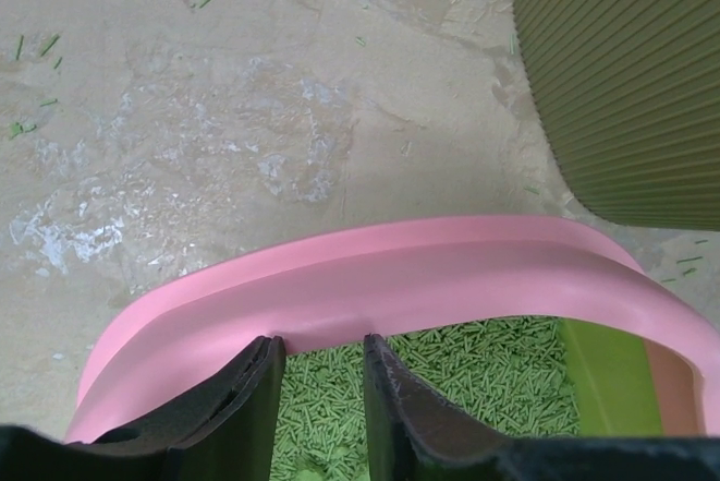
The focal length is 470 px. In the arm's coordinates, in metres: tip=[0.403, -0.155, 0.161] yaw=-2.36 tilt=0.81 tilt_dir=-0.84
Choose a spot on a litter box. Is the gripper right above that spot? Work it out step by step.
Litter box: at (404, 277)
Going straight down, the gripper lands at: (321, 345)
Offset right in the image ≈ 0.027 m
Offset up in the image ≈ 0.021 m
Image right, in the arm's axes = (cos(yaw), sin(yaw)) = (cos(-2.36), sin(-2.36)) = (-0.710, -0.704)
Image up, in the arm's axes = (-sin(yaw), cos(yaw)) = (0.704, -0.710)
Move = offset right × image right + offset up × image up = 0.027 × (-0.710, -0.704) + 0.021 × (0.704, -0.710) = (-0.004, -0.034) m
Goal = tip + move = (0.403, -0.155) + (-0.004, -0.034) = (0.399, -0.189) m
Length of the move = √((-0.004)² + (-0.034)²) = 0.034 m
Lined up (within 0.02 m)? 0.034 ≥ 0.02, so no
